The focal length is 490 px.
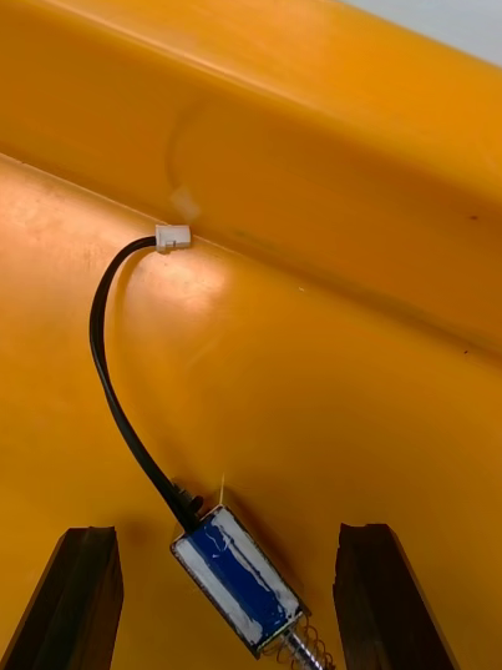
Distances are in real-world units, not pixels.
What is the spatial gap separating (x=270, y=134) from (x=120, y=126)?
30mm

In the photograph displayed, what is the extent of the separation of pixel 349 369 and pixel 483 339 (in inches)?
1.22

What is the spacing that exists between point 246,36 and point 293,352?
7.7cm

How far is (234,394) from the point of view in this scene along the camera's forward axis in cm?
12.0

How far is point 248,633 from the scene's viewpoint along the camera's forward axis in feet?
0.344

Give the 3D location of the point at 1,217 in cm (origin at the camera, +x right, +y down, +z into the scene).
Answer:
(-6.3, -2.9, 11.9)

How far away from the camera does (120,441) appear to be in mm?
118

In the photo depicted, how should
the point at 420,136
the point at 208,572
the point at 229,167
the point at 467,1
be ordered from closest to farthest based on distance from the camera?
the point at 420,136 → the point at 229,167 → the point at 208,572 → the point at 467,1

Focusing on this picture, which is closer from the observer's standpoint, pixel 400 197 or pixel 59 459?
pixel 400 197

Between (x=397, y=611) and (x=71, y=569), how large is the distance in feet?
0.187

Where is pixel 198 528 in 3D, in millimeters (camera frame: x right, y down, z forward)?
(-11, 41, 106)

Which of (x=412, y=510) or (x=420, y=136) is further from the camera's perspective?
(x=412, y=510)

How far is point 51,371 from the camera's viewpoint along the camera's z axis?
0.388ft

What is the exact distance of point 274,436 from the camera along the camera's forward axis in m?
0.120

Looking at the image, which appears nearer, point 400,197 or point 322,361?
point 400,197

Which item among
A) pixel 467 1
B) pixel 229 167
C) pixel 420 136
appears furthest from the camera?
pixel 467 1

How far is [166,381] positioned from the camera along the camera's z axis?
0.392ft

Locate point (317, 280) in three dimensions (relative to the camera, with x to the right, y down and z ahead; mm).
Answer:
(16, -13, 119)

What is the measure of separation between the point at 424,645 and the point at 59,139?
0.109 m

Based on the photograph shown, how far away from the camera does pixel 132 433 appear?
0.116 m

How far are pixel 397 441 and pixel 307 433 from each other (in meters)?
0.022

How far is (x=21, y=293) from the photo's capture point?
11.9 cm

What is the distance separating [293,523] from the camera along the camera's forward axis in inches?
4.70
